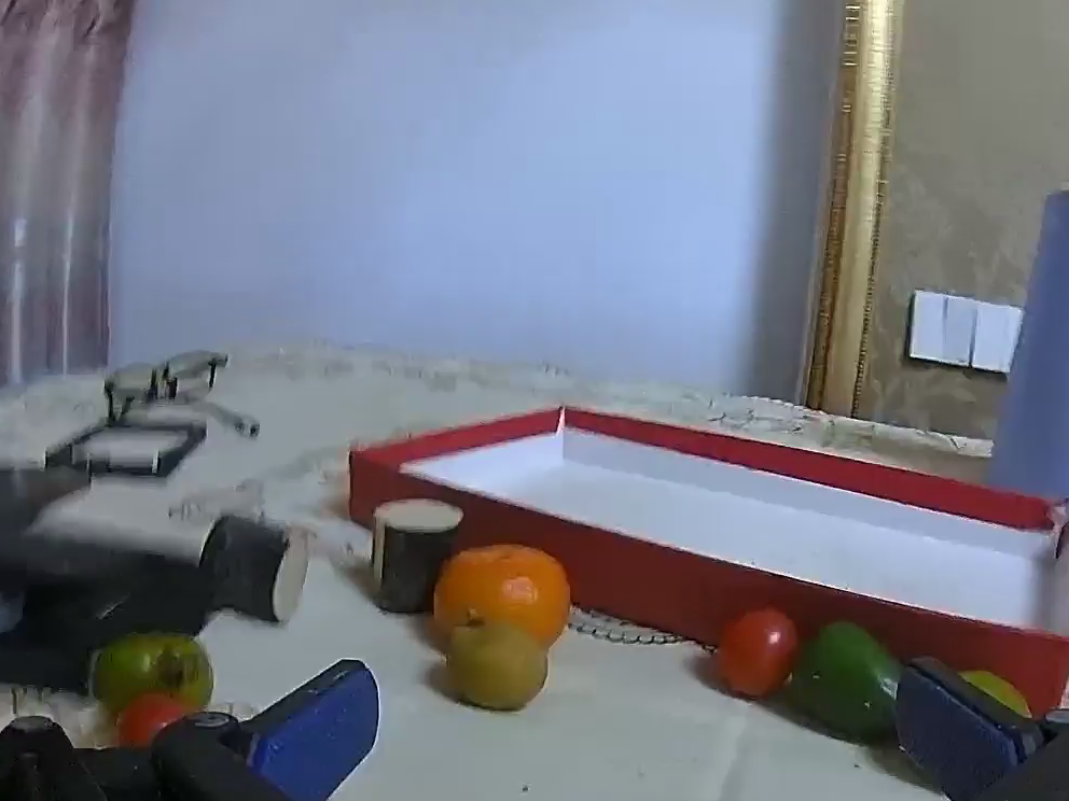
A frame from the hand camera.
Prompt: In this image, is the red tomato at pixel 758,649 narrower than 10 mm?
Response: No

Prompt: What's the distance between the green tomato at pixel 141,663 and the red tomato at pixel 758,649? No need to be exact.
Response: 183 mm

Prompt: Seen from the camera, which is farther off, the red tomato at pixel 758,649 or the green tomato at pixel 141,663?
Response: The red tomato

